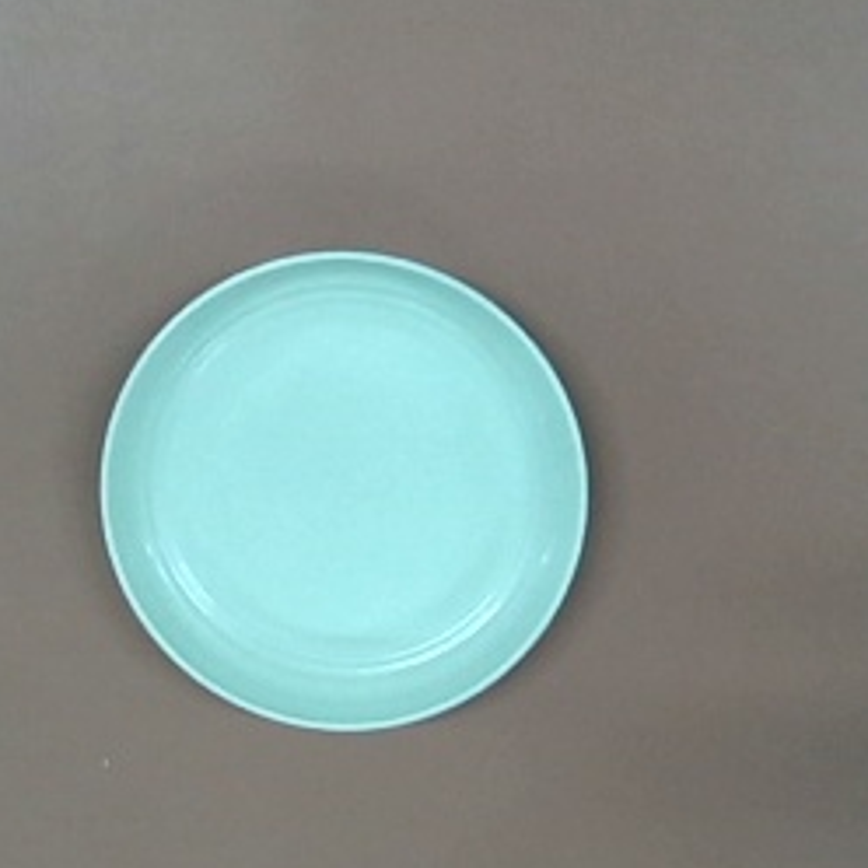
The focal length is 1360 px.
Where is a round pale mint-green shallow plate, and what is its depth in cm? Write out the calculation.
Position in the image: (348, 446)
Opposite edges: (103, 491), (586, 491)
Apparent span = 586 - 103 = 483 px
Actual span ≈ 19.8 cm
Distance = focal length · actual span / apparent span = 1360 · 19.8 / 483 = 55.8 cm
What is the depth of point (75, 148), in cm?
56.0
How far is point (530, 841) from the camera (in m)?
0.60
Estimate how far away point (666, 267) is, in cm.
55.8
